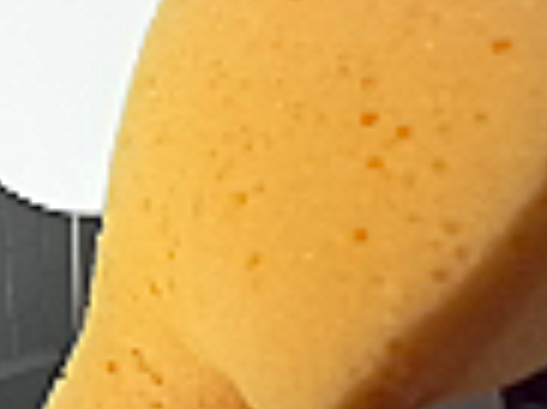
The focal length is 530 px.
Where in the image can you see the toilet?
(45,39)

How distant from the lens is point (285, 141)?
0.289ft

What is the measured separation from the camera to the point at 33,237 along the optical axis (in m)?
0.99

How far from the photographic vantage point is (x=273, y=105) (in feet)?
0.28

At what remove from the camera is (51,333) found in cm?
108.9

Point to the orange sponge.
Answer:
[387, 177]
